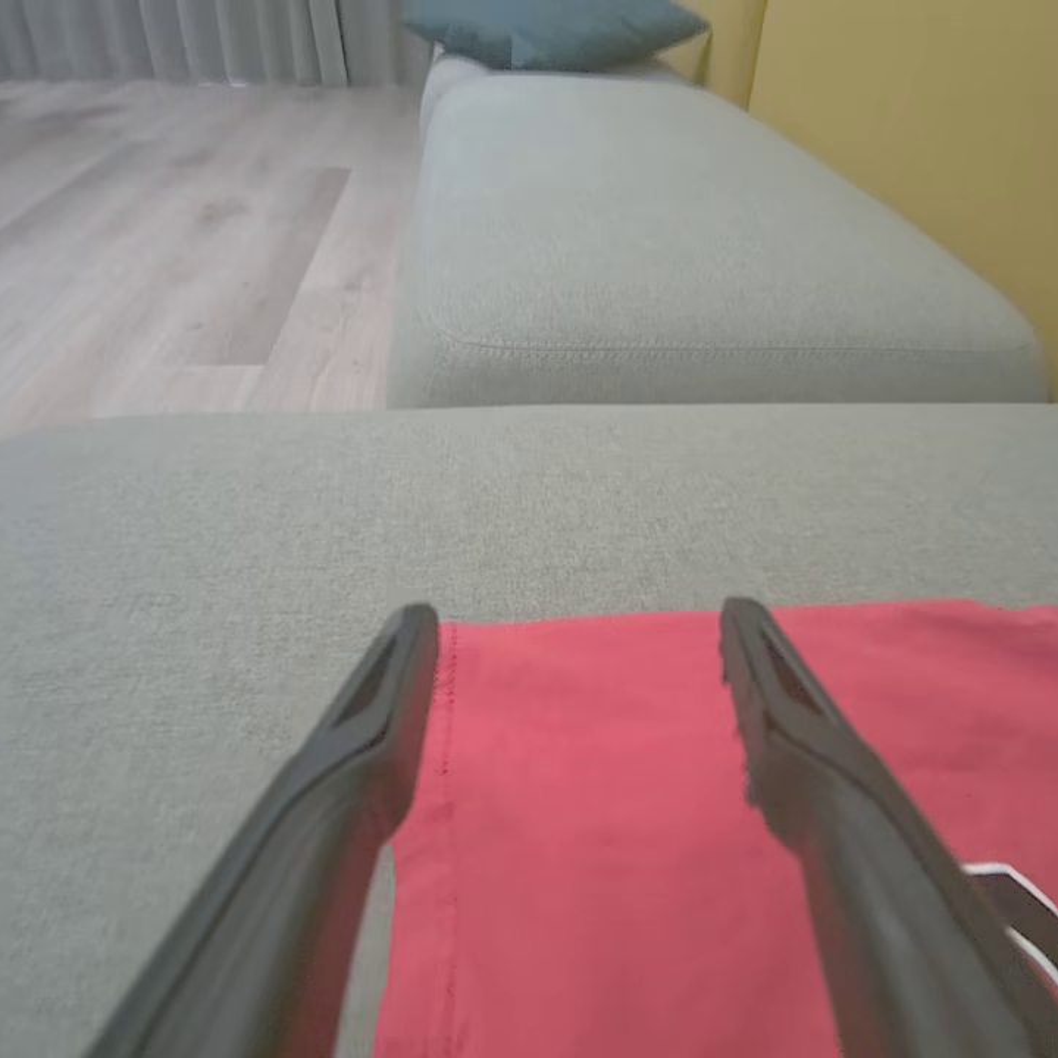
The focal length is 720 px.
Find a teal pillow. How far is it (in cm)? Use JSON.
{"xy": [610, 41], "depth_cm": 139.2}
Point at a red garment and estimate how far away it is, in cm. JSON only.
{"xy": [604, 916], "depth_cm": 17.5}
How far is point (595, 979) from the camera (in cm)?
16.4
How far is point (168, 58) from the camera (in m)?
2.942
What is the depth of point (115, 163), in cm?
198.7
